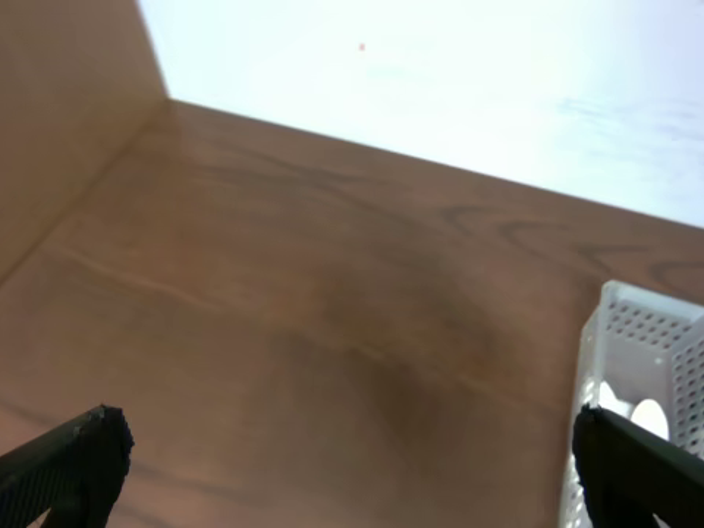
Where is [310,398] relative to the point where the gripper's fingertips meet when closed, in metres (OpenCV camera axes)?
(-0.045, 0.117, 0.439)

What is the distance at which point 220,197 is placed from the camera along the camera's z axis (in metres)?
0.704

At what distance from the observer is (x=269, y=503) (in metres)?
0.472

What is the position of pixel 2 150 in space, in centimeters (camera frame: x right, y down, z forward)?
(-42.3, -13.8, 56.6)

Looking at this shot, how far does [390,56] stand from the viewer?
628 millimetres

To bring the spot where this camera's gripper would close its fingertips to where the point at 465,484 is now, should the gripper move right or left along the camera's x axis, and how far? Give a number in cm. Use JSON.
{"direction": "right", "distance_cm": 11.8}

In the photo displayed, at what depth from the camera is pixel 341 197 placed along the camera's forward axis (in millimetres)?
706

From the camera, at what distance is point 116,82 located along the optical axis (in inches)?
27.91

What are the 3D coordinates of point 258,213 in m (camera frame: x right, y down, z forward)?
(-0.134, -0.073, 0.686)

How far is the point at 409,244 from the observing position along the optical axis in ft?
2.159

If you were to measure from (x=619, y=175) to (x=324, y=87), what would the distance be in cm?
43.5

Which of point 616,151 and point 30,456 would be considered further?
point 616,151

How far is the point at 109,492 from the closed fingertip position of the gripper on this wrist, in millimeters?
45

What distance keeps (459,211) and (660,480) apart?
64.1 cm

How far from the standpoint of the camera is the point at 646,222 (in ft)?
2.249

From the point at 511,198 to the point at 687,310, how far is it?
0.277 m

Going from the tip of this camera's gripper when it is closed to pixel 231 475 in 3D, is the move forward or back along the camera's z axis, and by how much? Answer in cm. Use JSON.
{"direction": "forward", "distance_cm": 39.1}

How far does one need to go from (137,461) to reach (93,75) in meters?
0.523

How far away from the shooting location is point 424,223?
67.9cm

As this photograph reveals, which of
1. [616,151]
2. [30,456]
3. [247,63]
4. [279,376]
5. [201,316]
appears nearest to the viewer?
[30,456]

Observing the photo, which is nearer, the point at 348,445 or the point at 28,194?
the point at 348,445

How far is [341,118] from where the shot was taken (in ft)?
2.432

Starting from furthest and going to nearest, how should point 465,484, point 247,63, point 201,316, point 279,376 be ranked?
point 247,63
point 201,316
point 279,376
point 465,484

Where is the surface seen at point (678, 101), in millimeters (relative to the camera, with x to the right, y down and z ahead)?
(380, -189, 553)

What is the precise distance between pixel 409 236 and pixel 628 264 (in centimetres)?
29.6

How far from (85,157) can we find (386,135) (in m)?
0.450
